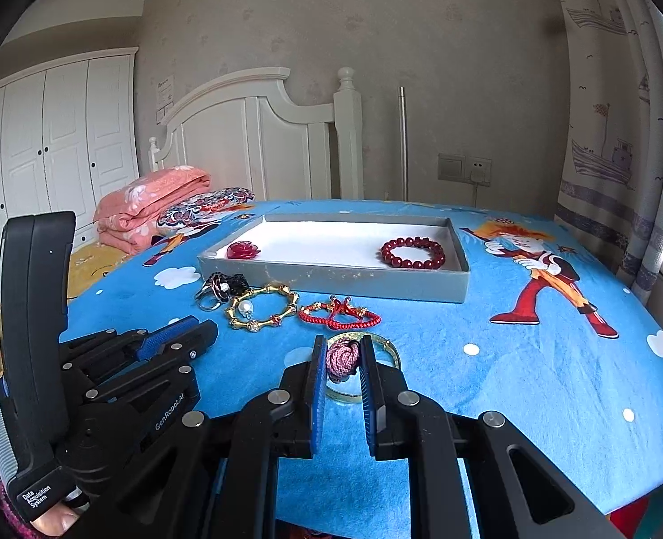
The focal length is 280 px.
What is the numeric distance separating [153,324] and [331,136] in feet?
2.90

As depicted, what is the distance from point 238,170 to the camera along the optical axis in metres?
1.18

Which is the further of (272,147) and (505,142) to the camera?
(272,147)

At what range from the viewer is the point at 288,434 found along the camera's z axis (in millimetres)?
61

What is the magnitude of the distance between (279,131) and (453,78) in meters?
0.68

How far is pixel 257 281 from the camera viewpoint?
286 mm

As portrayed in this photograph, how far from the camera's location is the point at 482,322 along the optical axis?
0.21 metres

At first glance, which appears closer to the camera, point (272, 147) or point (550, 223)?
point (550, 223)

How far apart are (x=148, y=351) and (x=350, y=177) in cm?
87.2

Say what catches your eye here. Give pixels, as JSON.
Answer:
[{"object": "fuzzy pink sleeve", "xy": [14, 517]}]

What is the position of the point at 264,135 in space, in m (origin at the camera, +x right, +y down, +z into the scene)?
(-0.279, -0.556, 1.032)

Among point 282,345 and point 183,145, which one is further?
point 183,145

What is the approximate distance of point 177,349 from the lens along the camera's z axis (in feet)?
0.45

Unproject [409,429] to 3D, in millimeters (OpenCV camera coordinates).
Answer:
(20, 42, 62)

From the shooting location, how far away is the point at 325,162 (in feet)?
3.14

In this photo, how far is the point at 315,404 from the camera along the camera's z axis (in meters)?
0.07

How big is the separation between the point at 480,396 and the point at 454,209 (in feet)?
1.53

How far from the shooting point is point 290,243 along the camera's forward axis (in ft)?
1.28
